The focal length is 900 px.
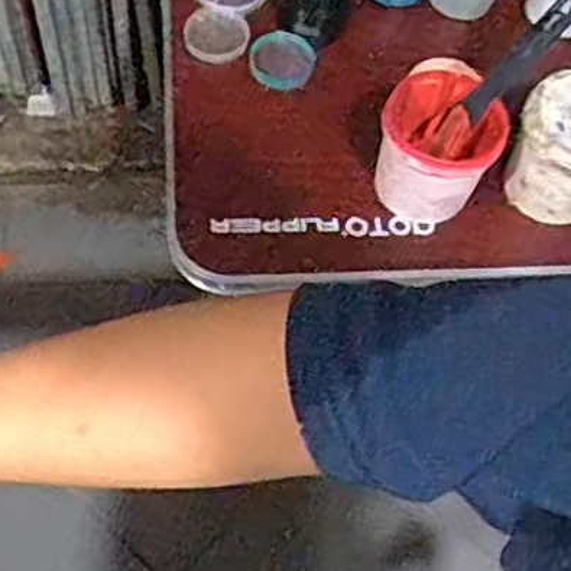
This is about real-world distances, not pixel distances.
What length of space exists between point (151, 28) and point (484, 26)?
25.86 inches

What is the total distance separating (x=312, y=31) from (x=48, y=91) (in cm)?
76.4

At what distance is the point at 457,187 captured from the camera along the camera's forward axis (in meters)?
0.968

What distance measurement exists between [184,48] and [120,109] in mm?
624

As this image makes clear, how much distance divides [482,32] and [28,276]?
1000 mm

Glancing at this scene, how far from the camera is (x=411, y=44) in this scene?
1.234 metres

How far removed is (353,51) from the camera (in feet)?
4.045

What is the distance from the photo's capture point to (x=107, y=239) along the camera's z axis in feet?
6.027

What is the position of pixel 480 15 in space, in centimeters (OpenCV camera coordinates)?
(25.5, -35.4, 118.7)

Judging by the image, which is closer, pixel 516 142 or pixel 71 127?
pixel 516 142

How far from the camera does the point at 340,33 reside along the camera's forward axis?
1.213 m

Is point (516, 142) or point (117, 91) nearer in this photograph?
point (516, 142)

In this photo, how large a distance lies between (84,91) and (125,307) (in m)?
0.456

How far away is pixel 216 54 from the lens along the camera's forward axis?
3.724ft

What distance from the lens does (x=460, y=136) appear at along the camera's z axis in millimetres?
971

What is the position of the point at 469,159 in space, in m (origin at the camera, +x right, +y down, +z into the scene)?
(0.191, -0.132, 0.950)

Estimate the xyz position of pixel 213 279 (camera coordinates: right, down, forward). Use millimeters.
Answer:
(-80, -7, 987)

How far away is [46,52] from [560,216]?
1031 millimetres

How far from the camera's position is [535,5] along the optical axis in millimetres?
1147

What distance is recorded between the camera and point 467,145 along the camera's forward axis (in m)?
0.961
